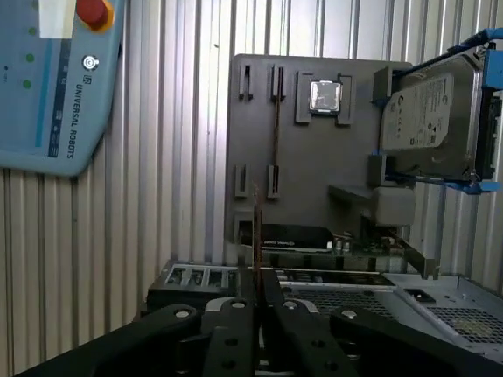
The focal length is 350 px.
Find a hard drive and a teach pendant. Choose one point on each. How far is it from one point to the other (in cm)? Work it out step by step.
Hard drive: pixel (428, 125), depth ≈ 29.9 cm
Teach pendant: pixel (29, 77), depth ≈ 36.5 cm
Gap in the image plane ≈ 39.2 cm
Depth gap = 36.5 − 29.9 = 6.6 cm
Straight-line distance = √(gap in the image plane² + depth gap²) = √(39.2² + 6.6²) = 39.8 cm
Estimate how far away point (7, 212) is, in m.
0.409
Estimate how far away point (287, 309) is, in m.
0.116
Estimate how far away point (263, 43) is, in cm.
39.3
